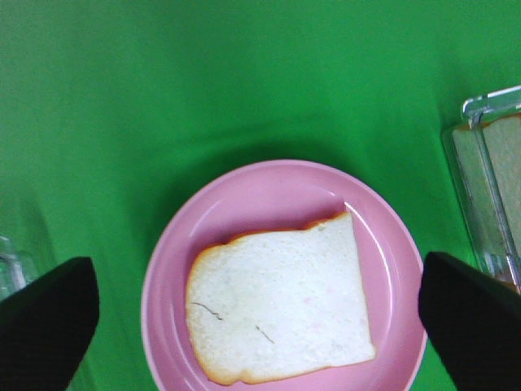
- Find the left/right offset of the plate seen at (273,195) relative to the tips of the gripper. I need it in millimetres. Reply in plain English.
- Taken left-right from the claw, the plate seen at (273,195) is located 14 mm right.
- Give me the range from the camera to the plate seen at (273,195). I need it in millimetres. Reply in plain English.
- The picture puts the plate seen at (273,195) at a depth of 308 mm.
